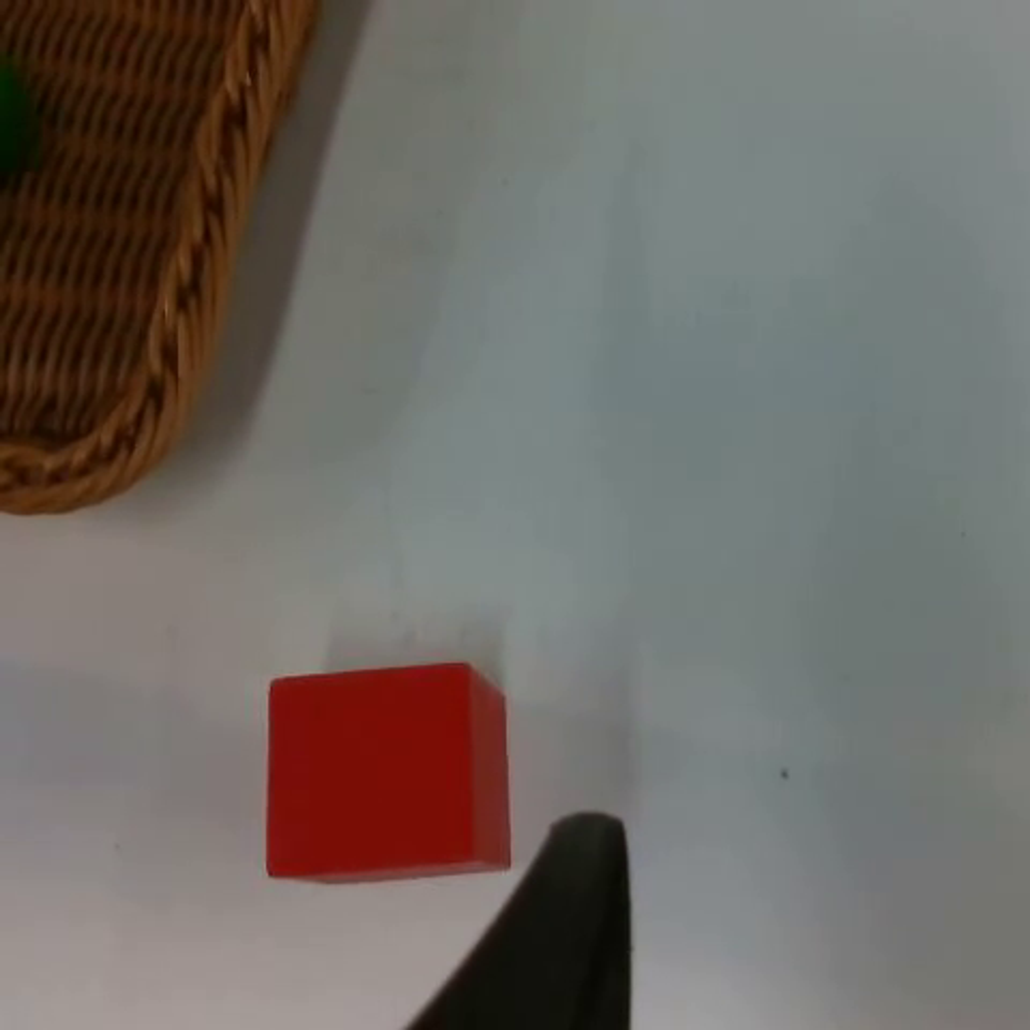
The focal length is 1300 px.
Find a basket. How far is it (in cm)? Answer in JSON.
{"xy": [159, 95], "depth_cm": 41.4}
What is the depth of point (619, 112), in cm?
42.1
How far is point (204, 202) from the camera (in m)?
0.348
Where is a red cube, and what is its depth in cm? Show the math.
Pixel: (383, 756)
Endpoints: (268, 776), (506, 768)
Size in the image = sqrt((506 - 268)**2 + (776 - 768)**2) = 238 px
Real size ~ 6.1 cm
Distance = focal length * real size / size in the image = 1300 * 6.1 / 238 = 33.3 cm
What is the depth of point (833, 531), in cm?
37.5
